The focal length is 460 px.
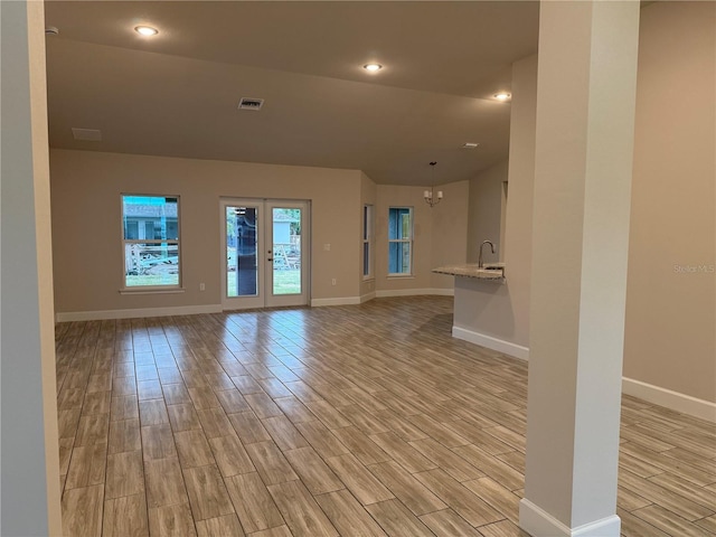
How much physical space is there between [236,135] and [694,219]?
562 centimetres

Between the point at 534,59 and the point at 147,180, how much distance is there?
18.7 ft

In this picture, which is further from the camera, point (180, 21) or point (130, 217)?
point (130, 217)

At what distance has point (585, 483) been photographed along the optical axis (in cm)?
184

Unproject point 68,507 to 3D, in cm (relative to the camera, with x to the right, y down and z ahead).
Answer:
(-138, 114, 220)

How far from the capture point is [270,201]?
26.7 ft

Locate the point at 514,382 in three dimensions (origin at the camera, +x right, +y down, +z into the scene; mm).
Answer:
(1410, 1026, 4164)

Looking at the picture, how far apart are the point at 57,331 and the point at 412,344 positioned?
15.5 ft

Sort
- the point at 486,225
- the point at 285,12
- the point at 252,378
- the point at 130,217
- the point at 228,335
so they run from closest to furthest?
the point at 285,12 < the point at 252,378 < the point at 228,335 < the point at 130,217 < the point at 486,225

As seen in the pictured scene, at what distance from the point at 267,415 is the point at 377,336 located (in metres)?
2.89

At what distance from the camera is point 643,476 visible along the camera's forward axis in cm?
253

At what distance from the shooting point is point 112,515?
7.04 ft

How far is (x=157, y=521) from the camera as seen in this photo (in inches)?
82.6

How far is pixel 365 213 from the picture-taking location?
948 centimetres

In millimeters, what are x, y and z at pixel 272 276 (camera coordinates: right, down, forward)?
(-1548, 152, 8336)

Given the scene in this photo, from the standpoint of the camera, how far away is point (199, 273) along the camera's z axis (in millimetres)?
7602

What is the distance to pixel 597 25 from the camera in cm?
172

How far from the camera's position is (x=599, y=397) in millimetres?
1862

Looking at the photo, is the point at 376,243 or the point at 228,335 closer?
the point at 228,335

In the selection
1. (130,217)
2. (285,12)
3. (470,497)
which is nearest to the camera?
(470,497)

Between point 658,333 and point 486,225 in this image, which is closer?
point 658,333

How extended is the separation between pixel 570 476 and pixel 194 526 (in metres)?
1.63

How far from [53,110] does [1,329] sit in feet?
18.3
